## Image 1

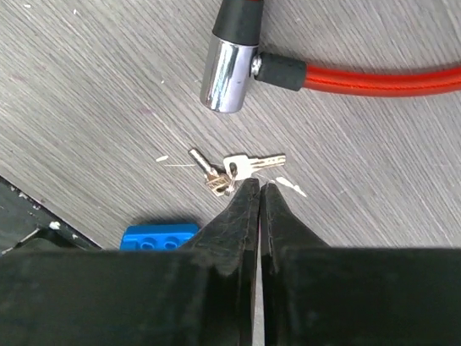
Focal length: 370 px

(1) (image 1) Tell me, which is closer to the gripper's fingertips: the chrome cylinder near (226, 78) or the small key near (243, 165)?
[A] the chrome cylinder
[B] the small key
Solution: A
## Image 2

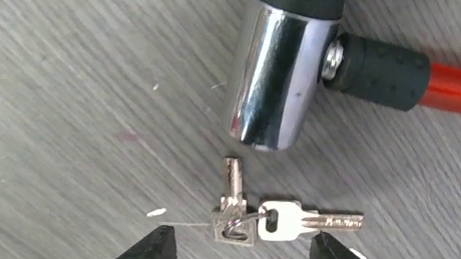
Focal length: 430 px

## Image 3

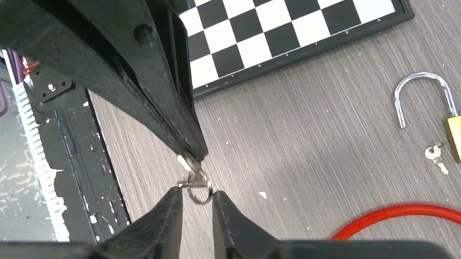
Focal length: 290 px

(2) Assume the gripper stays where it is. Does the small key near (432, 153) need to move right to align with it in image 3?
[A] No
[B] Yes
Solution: A
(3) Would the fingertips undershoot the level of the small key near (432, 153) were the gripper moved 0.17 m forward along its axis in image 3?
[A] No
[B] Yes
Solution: A
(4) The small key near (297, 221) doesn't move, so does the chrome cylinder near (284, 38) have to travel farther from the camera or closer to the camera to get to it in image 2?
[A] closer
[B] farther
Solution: B
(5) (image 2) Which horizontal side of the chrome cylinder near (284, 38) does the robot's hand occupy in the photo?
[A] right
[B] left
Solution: B
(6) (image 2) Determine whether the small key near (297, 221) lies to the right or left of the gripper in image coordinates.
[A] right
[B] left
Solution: A
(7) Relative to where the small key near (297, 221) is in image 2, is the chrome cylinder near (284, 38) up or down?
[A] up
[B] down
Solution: A
